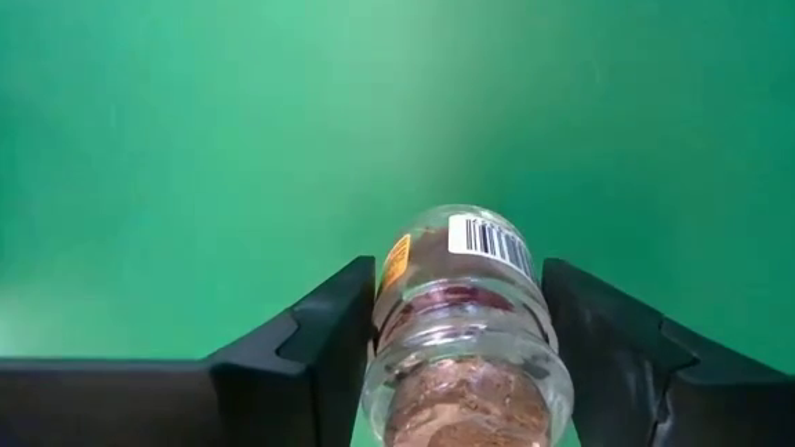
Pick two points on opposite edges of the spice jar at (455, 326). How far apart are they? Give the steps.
Actual size ≈ 3.3 cm
Edges: (376, 326), (551, 326)
Size in the image = 551 - 376 = 175 px
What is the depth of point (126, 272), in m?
0.173
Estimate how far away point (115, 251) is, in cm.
17.2
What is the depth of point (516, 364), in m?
0.072
